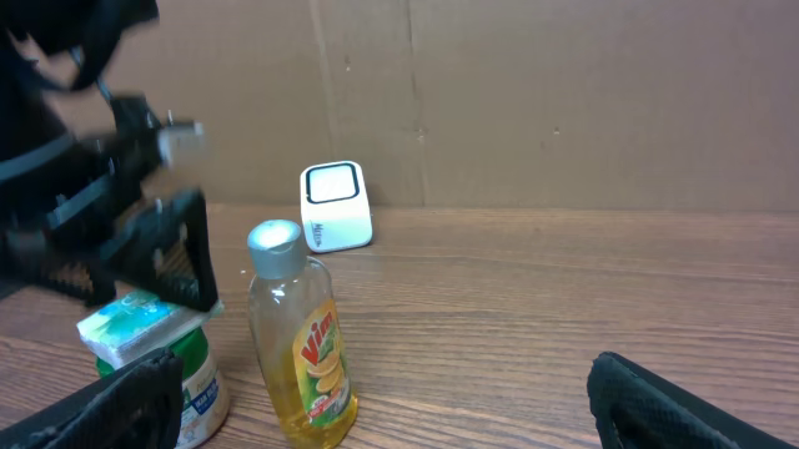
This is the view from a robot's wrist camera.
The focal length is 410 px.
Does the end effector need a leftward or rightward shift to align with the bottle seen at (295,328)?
Hmm, left.
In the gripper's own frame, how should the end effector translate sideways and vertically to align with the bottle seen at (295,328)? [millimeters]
The gripper should go 60 mm to the left and 85 mm down.
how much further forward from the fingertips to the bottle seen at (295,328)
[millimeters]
About 119 mm.
